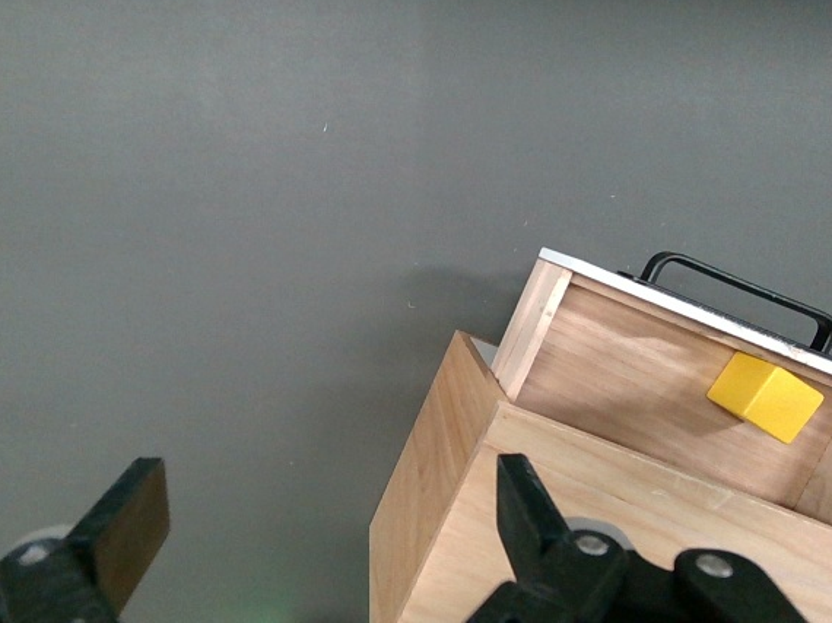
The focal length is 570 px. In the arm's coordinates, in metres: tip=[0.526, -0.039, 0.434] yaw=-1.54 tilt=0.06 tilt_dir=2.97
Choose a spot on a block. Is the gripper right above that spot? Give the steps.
Block: at (762, 393)
Spot straight below the gripper: (365, 276)
Error right in the picture ≈ 0.308 m
Error up in the picture ≈ -0.071 m
Picture right, in the arm's axes = (cos(yaw), sin(yaw)) = (cos(-1.54), sin(-1.54)) = (0.031, -1.000)
Picture up, in the arm's axes = (-sin(yaw), cos(yaw)) = (1.000, 0.031)
Move = error right * picture right + error up * picture up = 0.308 * (0.031, -1.000) + (-0.071) * (1.000, 0.031) = (-0.061, -0.310) m
New position = tip + move = (0.526, -0.039) + (-0.061, -0.310) = (0.465, -0.349) m
Distance to move = sqrt((-0.061)^2 + (-0.310)^2) = 0.316 m
Lined up (within 0.02 m)? 0.316 >= 0.02, so no
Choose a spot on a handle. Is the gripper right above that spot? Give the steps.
Handle: at (720, 276)
Spot straight below the gripper: (365, 276)
Error right in the picture ≈ 0.287 m
Error up in the picture ≈ 0.016 m
Picture right, in the arm's axes = (cos(yaw), sin(yaw)) = (cos(-1.54), sin(-1.54)) = (0.031, -1.000)
Picture up, in the arm's axes = (-sin(yaw), cos(yaw)) = (1.000, 0.031)
Move = error right * picture right + error up * picture up = 0.287 * (0.031, -1.000) + 0.016 * (1.000, 0.031) = (0.025, -0.287) m
New position = tip + move = (0.526, -0.039) + (0.025, -0.287) = (0.551, -0.326) m
Distance to move = sqrt(0.025^2 + (-0.287)^2) = 0.288 m
Lined up (within 0.02 m)? 0.288 >= 0.02, so no
